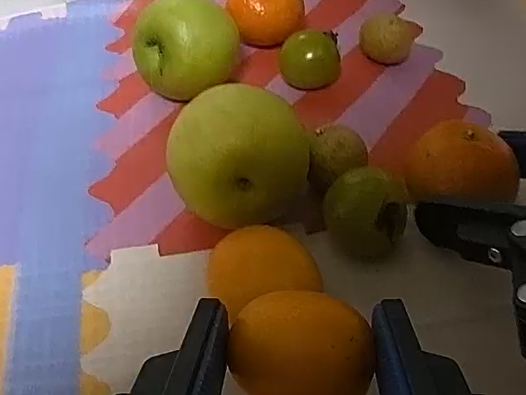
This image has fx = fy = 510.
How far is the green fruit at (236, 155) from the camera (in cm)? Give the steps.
True span ≈ 4.7 cm
Endpoints: (166, 155), (309, 155)
Apparent span = 309 - 166 = 143 px
Depth = focal length * true span / apparent span = 510 * 4.7 / 143 = 16.8 cm
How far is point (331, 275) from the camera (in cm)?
17.2
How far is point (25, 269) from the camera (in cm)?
16.7
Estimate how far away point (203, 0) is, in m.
0.218
